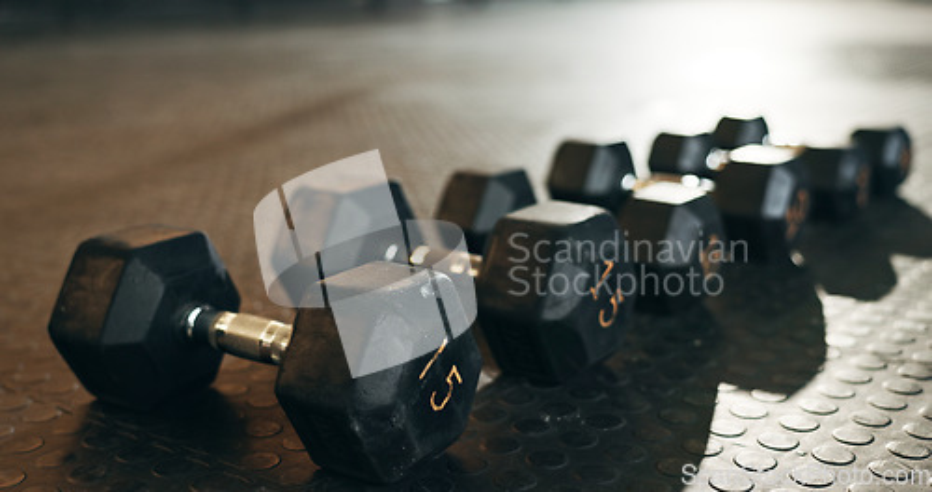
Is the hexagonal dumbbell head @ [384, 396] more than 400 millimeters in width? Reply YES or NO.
NO.
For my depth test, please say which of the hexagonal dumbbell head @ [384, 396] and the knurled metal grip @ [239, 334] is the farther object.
The knurled metal grip.
